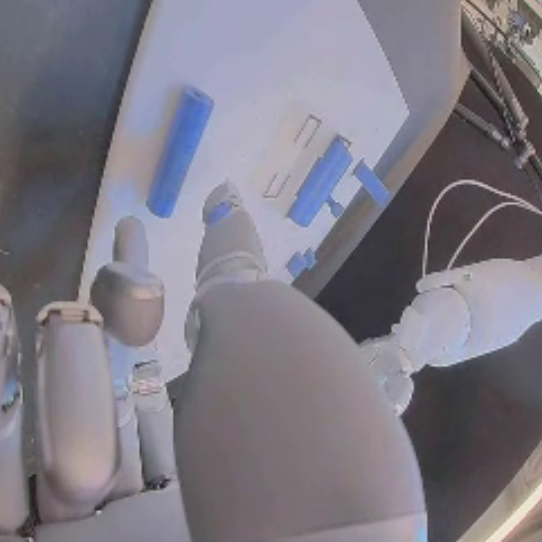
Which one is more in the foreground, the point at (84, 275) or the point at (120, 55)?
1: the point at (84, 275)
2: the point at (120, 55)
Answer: 2: the point at (120, 55)
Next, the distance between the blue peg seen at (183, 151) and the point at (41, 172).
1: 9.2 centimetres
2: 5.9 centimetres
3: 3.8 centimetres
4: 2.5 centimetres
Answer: 2: 5.9 centimetres
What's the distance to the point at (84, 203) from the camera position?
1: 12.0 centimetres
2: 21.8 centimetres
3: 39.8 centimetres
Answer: 1: 12.0 centimetres
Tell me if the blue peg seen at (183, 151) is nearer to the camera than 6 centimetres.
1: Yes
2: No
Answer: 2: No
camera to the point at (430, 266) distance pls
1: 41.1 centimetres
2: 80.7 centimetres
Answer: 2: 80.7 centimetres
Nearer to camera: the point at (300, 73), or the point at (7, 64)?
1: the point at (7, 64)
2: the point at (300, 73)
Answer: 1: the point at (7, 64)
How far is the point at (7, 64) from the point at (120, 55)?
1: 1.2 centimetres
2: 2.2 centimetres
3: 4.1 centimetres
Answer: 3: 4.1 centimetres
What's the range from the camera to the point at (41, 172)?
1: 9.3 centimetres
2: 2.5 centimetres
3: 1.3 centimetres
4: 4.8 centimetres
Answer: 1: 9.3 centimetres
